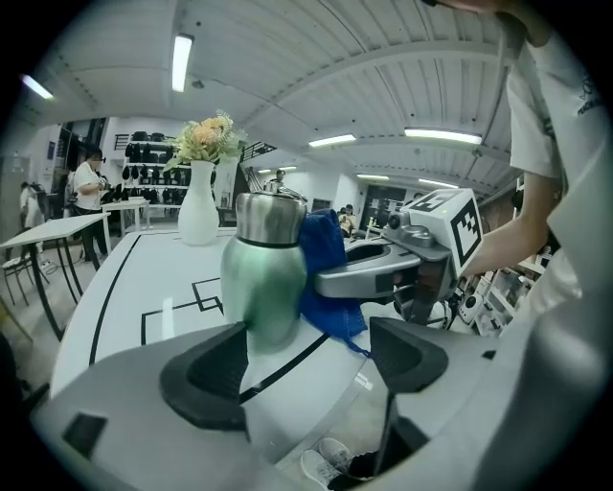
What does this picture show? A fisheye view from a gripper shows a white table holding a green and silver bottle, a blue cloth and a vase of flowers, with another gripper and people in a large room.
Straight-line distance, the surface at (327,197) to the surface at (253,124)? Roughly 3084mm in a straight line.
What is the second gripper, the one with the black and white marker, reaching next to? The blue cloth
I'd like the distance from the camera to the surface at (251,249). 80mm from the camera.
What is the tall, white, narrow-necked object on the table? A vase
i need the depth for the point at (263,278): Maybe 80mm.
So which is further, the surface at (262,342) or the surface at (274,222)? The surface at (262,342) is the more distant one.
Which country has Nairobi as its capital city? Nairobi is the capital of Kenya.
